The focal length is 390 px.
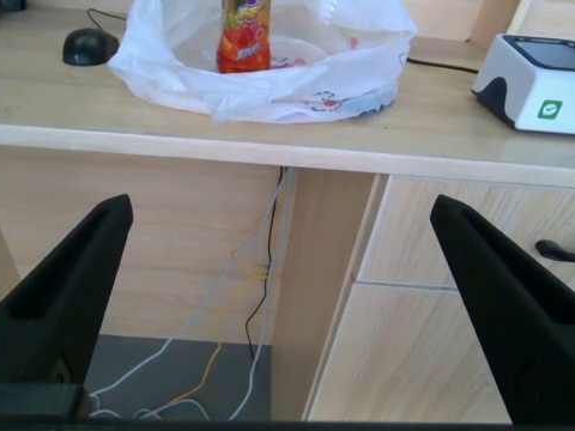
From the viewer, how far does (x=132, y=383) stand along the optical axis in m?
1.07

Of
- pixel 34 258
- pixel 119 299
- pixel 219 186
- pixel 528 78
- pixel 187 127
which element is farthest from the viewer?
pixel 119 299

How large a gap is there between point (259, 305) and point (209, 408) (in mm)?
316

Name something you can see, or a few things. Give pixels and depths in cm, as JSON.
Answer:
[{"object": "bag", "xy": [268, 78], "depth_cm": 30.3}]

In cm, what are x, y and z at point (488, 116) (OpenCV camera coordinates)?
(20.7, -10.3, 42.3)

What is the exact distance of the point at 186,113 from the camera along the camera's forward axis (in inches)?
14.14

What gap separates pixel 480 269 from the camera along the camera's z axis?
11.0 centimetres

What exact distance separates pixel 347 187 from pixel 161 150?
217 millimetres

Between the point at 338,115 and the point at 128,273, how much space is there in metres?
0.87

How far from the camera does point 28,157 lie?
81.6 centimetres

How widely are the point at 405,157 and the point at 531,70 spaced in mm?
162

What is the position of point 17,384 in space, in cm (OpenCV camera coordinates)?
(-4.4, 2.8, 5.9)

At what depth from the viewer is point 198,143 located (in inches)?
12.95

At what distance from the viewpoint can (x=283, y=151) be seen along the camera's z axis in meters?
0.34

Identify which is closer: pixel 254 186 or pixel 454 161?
pixel 454 161

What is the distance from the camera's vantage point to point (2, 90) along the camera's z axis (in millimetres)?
367

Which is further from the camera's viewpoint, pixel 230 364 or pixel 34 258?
pixel 230 364

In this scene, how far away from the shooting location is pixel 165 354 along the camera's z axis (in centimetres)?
113.6
